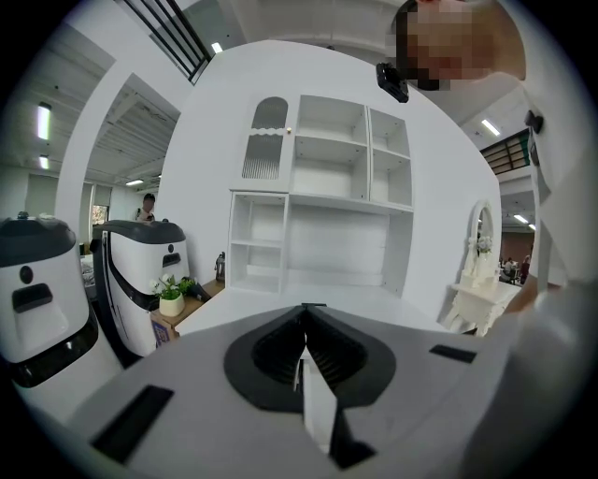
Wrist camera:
Estimate the camera's range to the point at (x=281, y=128). I need it in cm.

61.2

Roughly how far is the point at (x=422, y=235) from the point at (x=202, y=252) in the actual scene (cm)?

171.5

distance camera the point at (x=422, y=235)
I need it in cm.

86.6

43 cm — is the point at (x=294, y=298) closer than that to the camera? Answer yes or no.

no

How much distance separates the camera from the point at (x=221, y=262) (cm)?

90.1

For this photo, is the point at (x=202, y=252) or the point at (x=287, y=241) closer to the camera?

point at (x=287, y=241)

